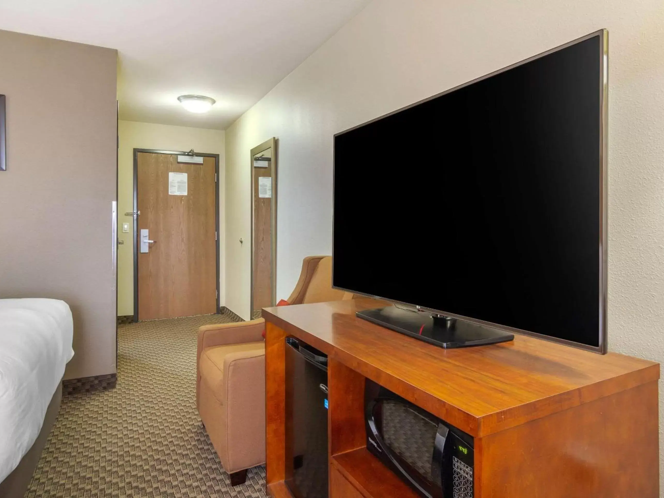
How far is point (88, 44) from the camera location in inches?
119

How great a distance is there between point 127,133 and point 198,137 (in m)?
0.82

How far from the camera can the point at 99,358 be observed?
10.2 feet

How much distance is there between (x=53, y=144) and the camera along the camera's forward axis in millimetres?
2953

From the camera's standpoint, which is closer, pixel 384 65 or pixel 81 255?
pixel 384 65

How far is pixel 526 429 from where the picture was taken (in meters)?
0.79

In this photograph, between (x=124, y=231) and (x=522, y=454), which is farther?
(x=124, y=231)

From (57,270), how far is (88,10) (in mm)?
1685

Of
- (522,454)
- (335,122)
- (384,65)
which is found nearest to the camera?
(522,454)

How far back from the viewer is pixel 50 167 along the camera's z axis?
295 cm

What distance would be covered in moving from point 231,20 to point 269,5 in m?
0.32

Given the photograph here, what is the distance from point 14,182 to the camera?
2881 mm

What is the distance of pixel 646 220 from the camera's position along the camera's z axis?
113 centimetres

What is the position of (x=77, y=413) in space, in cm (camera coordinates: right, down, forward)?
(-160, 103, 273)

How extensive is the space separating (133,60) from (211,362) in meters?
2.45

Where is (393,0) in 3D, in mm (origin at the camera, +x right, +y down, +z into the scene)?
(317, -1275, 2165)

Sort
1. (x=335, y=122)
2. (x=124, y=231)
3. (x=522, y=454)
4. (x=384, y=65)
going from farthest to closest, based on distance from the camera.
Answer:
(x=124, y=231) > (x=335, y=122) > (x=384, y=65) > (x=522, y=454)

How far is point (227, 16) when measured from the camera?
2561 mm

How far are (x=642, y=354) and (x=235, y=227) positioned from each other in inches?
177

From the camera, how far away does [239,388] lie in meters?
1.91

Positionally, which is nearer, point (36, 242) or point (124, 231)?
point (36, 242)

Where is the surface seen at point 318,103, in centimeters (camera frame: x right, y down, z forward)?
(-9, -101, 296)

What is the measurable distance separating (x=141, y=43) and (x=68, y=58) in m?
0.51
